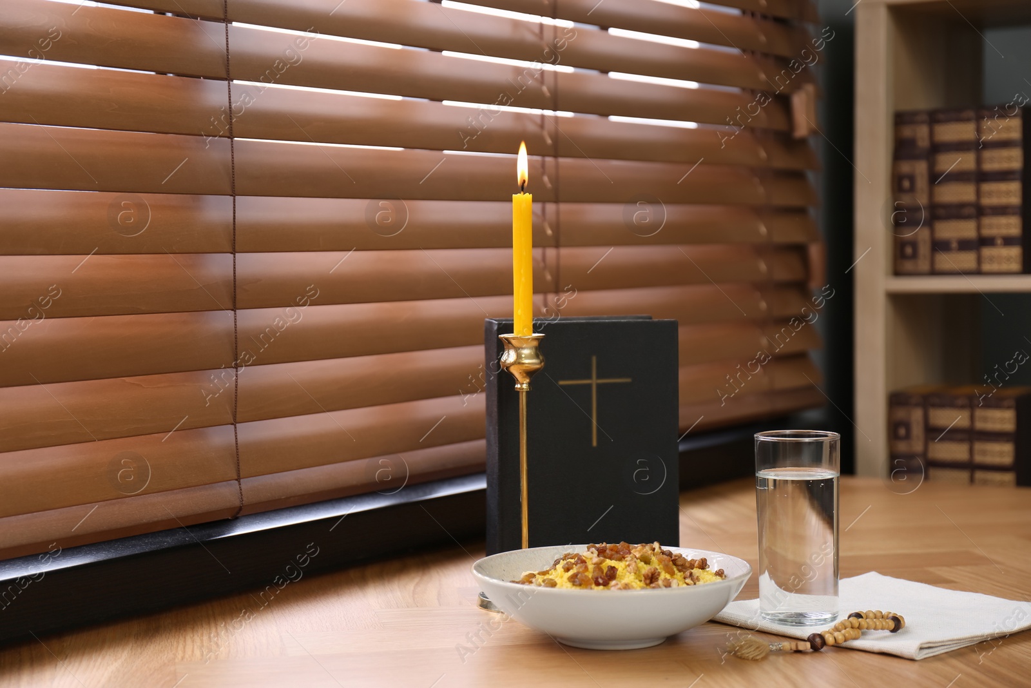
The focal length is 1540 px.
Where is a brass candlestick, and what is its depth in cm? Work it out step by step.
Location: (520, 369)
Endpoints: (499, 610), (528, 334)
Apparent span = √((528 - 499)² + (610 - 334)²) = 278 px
Real span ≈ 22.8 cm
Depth = focal length × real span / apparent span = 1540 × 22.8 / 278 = 126.3 cm
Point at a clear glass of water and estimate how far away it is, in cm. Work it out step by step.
Location: (797, 525)
Endpoints: (795, 430), (799, 624)
Apparent span = √((799 - 795)² + (624 - 430)²) = 194 px
Real span ≈ 15.4 cm
Depth = focal length × real span / apparent span = 1540 × 15.4 / 194 = 122.2 cm
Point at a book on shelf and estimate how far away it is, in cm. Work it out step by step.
Location: (912, 193)
Endpoints: (912, 113), (912, 273)
Apparent span = 273 - 113 = 160 px
Real span ≈ 20.8 cm
Depth = focal length × real span / apparent span = 1540 × 20.8 / 160 = 200.2 cm
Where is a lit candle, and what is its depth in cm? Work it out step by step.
Location: (523, 249)
Endpoints: (523, 141), (523, 335)
Apparent span = 335 - 141 = 194 px
Real span ≈ 15.6 cm
Depth = focal length × real span / apparent span = 1540 × 15.6 / 194 = 123.8 cm
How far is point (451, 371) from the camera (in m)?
1.606
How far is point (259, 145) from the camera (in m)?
1.427
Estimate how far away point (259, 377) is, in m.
1.441
